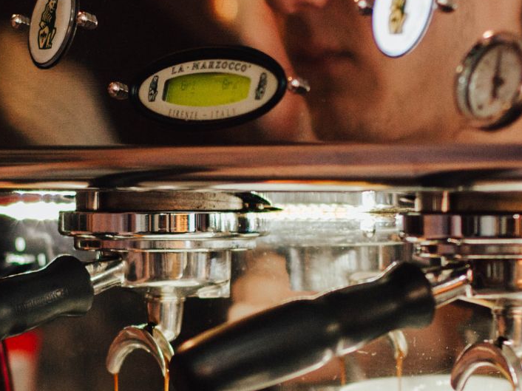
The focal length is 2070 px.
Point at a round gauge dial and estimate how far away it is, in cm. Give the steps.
Pixel: (496, 80)
Endpoints: (475, 124), (517, 37)
Apparent size = sqrt((517 - 475)**2 + (124 - 37)**2) = 97 px
Real size ~ 5.1 cm
Depth = focal length * real size / apparent size = 2070 * 5.1 / 97 = 108.8 cm
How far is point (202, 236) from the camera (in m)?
1.28
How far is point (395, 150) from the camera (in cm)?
113.4
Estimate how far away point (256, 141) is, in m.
1.17
